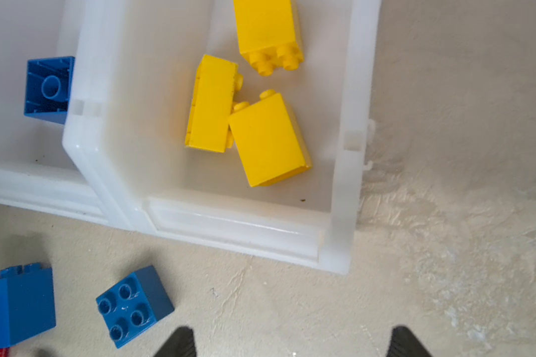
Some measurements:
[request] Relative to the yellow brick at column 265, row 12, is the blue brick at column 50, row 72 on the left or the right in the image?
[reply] Left
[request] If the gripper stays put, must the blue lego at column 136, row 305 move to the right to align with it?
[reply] Yep
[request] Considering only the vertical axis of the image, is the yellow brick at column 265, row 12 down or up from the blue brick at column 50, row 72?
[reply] Up
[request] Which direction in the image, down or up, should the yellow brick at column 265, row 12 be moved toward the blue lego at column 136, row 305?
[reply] Down
